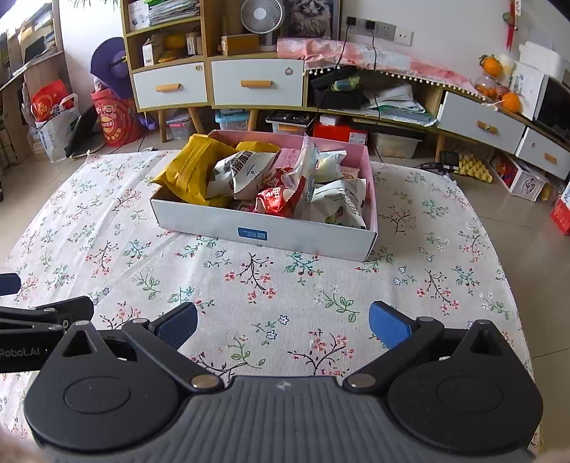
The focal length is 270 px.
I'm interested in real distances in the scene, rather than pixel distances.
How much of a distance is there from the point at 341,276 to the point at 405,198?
0.18 meters

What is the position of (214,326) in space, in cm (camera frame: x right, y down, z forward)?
(-6.1, 7.5, 22.3)

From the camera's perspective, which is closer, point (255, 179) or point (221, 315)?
point (221, 315)

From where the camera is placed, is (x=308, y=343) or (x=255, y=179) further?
(x=255, y=179)

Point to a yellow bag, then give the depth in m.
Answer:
[191,169], 0.275 m

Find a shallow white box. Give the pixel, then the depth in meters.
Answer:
(214, 222), 0.277 meters

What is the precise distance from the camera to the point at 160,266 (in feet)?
0.89

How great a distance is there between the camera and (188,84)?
90.4cm

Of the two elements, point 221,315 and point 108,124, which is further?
point 108,124

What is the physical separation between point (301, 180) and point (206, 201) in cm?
10.7

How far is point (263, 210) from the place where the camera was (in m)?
0.28

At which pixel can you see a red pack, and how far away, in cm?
[276,201], 26.3 cm

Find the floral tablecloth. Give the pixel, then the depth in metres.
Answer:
(303,285), 0.257 metres

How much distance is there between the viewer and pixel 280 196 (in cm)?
25.4

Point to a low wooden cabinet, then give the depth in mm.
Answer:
[257, 83], 879 mm

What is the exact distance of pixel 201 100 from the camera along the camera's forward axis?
962 mm

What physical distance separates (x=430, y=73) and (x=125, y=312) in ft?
3.78

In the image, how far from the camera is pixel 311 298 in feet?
0.81

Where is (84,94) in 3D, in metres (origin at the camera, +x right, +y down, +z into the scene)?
(-1.254, -0.938, 1.123)

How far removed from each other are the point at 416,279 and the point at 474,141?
40.35 inches

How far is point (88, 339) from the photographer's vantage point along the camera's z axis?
0.214 feet

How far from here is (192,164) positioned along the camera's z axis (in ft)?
0.91
